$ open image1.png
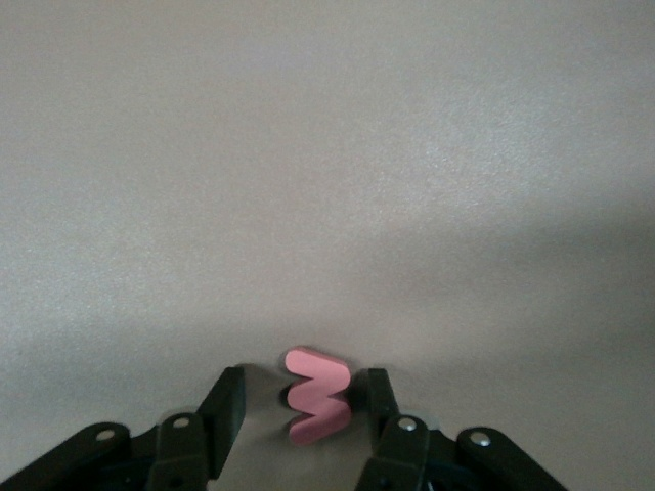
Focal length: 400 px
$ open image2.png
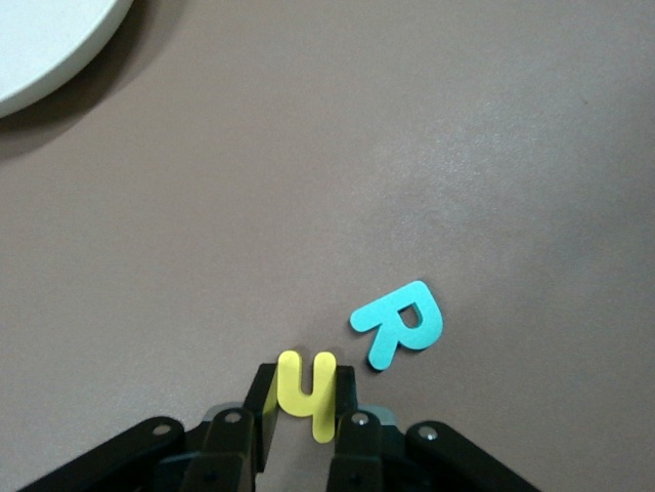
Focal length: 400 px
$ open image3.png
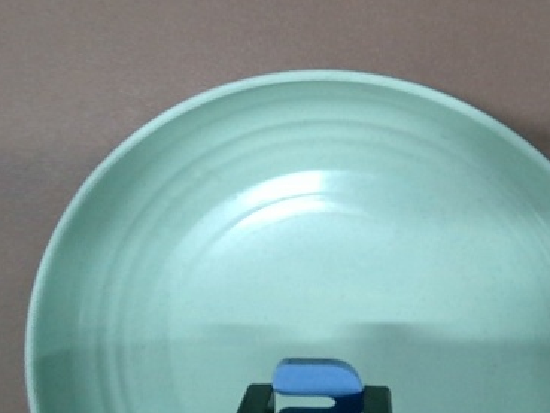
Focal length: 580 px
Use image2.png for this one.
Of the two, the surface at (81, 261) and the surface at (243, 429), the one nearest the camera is the surface at (243, 429).
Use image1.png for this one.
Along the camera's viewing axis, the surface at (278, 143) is 15.8cm out.
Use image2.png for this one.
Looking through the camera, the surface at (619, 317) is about 16.0cm away.
